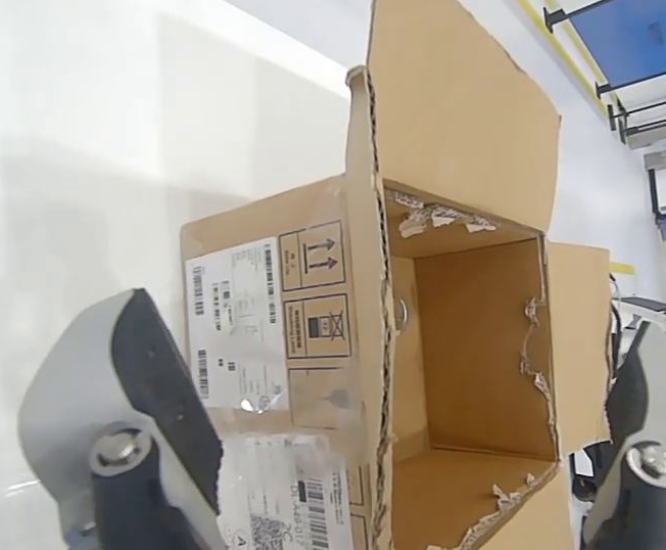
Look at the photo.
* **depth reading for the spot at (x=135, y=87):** 35.5 centimetres
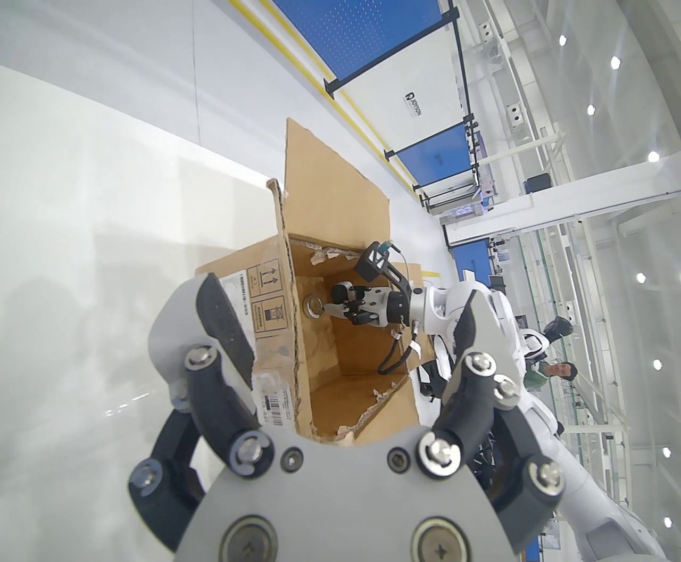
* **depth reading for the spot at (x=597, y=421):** 505.6 centimetres
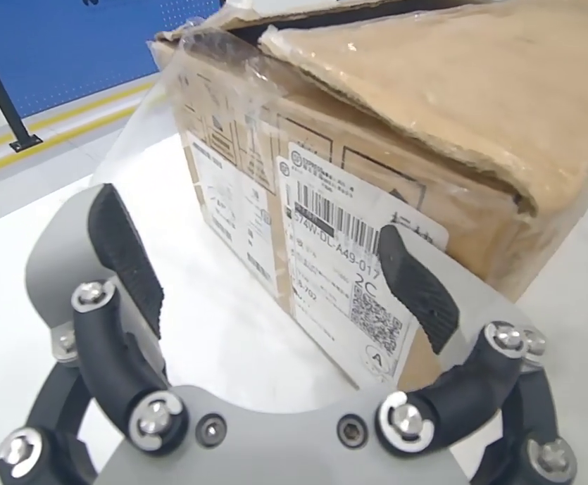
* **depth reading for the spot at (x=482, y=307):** 8.8 centimetres
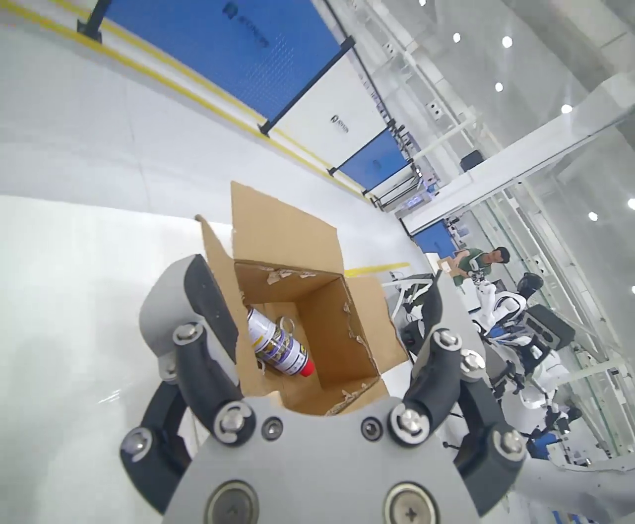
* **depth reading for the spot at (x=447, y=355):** 7.8 centimetres
